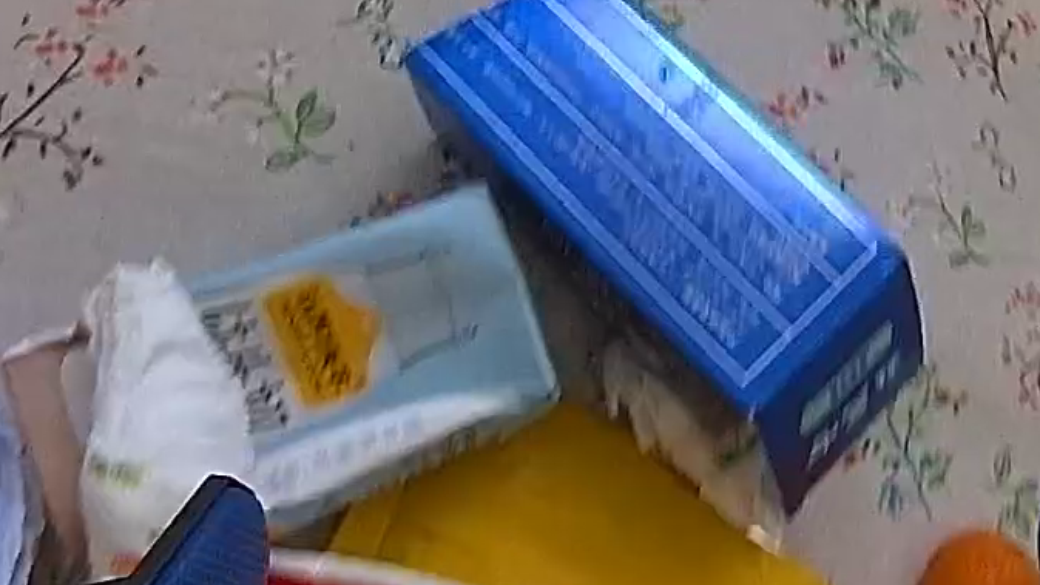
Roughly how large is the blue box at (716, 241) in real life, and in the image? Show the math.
True span: about 12.8 cm
Endpoints: (496, 3), (877, 414)
Apparent span = sqrt((877 - 496)^2 + (414 - 3)^2) = 560 px
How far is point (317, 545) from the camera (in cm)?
19.8
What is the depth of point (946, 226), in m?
0.290
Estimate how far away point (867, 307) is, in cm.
20.2
